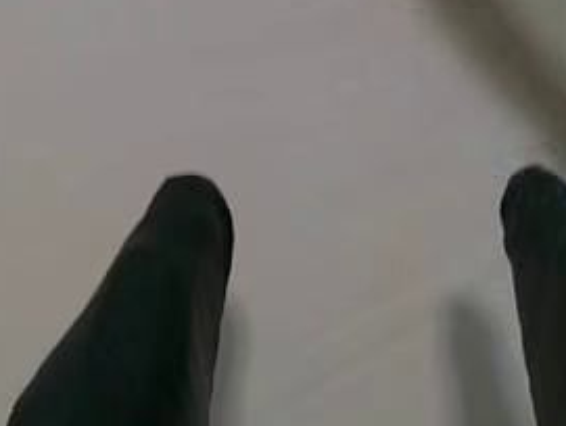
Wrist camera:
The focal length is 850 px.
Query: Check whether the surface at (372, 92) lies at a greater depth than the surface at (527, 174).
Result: Yes
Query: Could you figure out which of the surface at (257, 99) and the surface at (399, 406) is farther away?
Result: The surface at (257, 99)
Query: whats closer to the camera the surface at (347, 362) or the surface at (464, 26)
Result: The surface at (347, 362)
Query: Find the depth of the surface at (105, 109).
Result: About 17.2 cm
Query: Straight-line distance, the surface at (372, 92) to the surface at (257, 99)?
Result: About 2.3 cm
